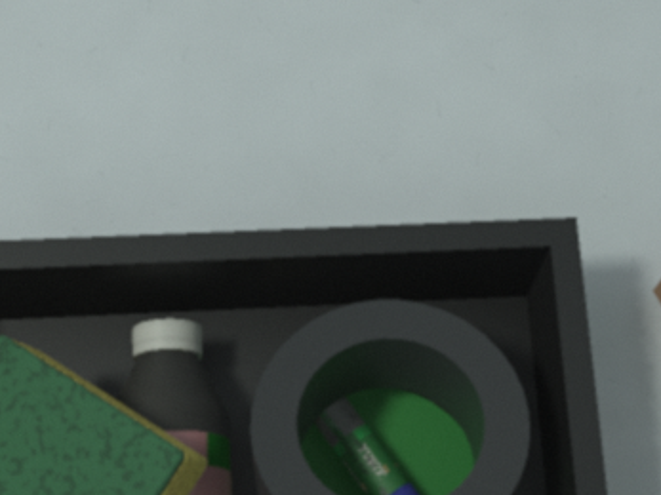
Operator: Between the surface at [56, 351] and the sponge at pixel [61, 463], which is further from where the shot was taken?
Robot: The surface at [56, 351]
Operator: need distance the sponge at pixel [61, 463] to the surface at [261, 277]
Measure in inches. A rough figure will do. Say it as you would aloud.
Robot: Five inches
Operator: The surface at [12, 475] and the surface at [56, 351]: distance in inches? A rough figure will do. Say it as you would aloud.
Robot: Four inches
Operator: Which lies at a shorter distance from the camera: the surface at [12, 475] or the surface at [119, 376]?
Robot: The surface at [12, 475]
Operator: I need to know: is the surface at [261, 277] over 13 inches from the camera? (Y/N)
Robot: Y
